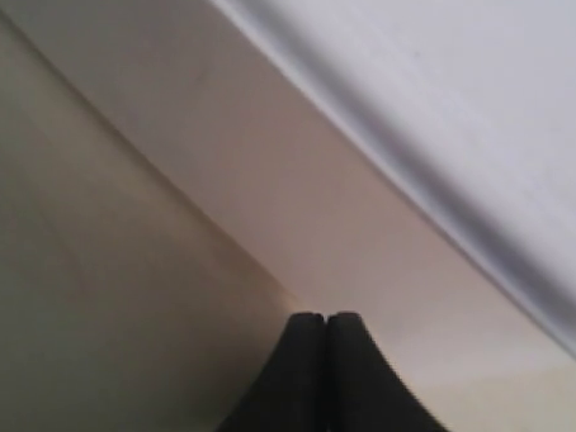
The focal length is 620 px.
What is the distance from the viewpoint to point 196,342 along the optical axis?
0.130 m

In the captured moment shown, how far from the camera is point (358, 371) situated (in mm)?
93

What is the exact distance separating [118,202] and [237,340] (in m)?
0.039

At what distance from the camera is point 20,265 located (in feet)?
0.400

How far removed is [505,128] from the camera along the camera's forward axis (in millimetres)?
99

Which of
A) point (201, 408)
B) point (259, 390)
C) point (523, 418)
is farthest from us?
point (523, 418)

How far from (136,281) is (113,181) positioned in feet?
0.073

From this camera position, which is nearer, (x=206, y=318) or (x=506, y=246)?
(x=506, y=246)

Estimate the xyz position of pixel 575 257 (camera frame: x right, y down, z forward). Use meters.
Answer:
(0.043, 0.006, 0.092)

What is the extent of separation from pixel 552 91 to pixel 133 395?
0.095 m

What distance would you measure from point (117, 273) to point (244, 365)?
32 millimetres

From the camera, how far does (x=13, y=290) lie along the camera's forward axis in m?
0.120

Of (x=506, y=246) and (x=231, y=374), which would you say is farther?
(x=231, y=374)

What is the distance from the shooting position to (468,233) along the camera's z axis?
0.299ft

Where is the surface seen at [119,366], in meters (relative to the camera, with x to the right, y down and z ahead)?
(-0.032, 0.029, 0.123)

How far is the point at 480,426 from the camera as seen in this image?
15.2 cm

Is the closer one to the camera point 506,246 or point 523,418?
point 506,246

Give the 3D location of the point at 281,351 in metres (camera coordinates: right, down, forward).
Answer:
(-0.001, 0.021, 0.100)

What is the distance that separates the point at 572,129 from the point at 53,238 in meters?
0.099

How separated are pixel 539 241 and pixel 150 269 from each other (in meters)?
0.078

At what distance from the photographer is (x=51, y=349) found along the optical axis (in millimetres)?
119

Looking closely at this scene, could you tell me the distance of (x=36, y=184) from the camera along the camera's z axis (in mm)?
129

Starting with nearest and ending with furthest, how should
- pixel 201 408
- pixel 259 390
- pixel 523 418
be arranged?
pixel 259 390
pixel 201 408
pixel 523 418
